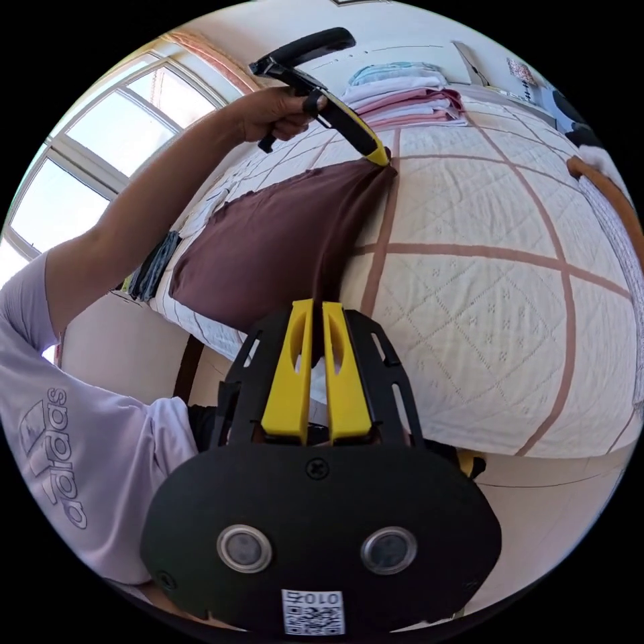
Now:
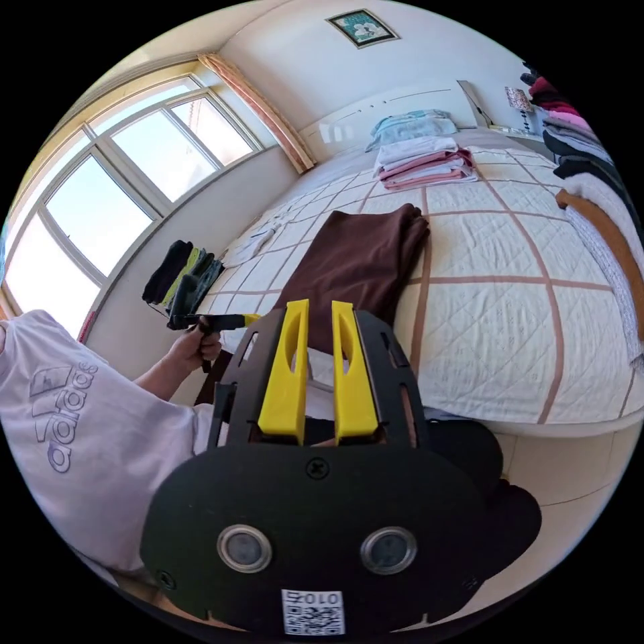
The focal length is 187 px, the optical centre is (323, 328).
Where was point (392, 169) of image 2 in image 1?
[360, 107]
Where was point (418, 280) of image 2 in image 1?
[370, 248]
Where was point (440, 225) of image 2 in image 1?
[413, 170]
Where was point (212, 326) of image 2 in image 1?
moved
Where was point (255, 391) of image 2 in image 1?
on the gripper
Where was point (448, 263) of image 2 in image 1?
[419, 222]
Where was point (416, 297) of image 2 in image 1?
[364, 274]
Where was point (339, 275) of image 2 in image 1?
[271, 243]
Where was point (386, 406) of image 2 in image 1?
on the gripper
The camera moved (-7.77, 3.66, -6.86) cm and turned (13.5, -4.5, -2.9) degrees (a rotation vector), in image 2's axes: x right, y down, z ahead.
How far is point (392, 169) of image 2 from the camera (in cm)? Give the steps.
Same point in image 1: (360, 107)
Lens distortion: too large to triangulate
Estimated depth ≈ 41.5 cm
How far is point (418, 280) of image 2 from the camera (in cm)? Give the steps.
Same point in image 1: (370, 248)
Lens distortion: too large to triangulate
Estimated depth ≈ 26.0 cm
